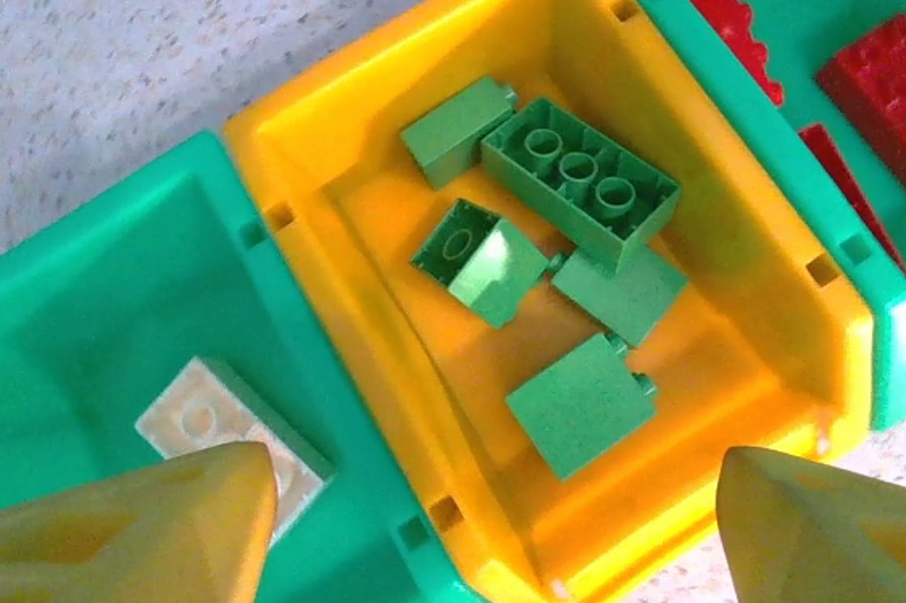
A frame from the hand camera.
In which direction, right or left, would the yellow-orange bin at (760,355) travel across the frame if it were brought toward the middle? -> left
Which border of the image, left or right, is farther from the long green lego at (598,192)? -> left
To remove the long green lego at (598,192) from the shot by discarding one half, right or left, which half goes? -> right
